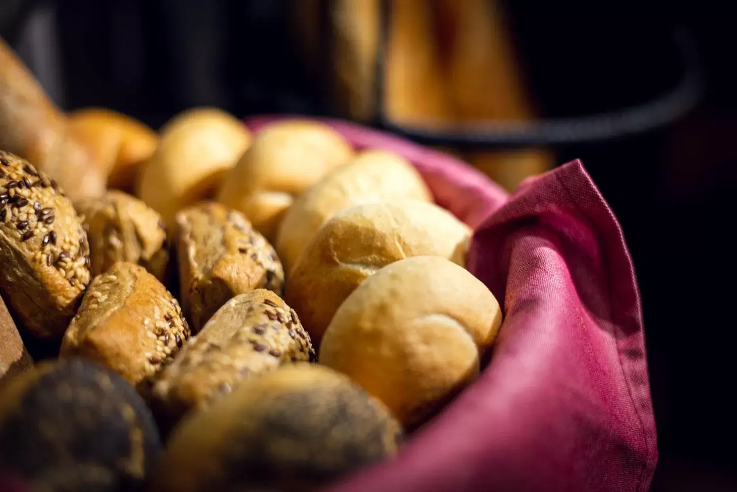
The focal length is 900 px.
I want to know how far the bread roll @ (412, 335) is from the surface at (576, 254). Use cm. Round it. 13 cm
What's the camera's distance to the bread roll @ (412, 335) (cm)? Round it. 41 cm
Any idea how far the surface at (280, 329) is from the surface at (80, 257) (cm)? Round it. 13 cm
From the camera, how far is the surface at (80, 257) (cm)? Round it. 49 cm
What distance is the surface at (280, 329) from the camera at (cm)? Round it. 43 cm
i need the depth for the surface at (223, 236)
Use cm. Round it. 50 cm
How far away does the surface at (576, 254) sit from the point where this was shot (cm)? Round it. 50 cm
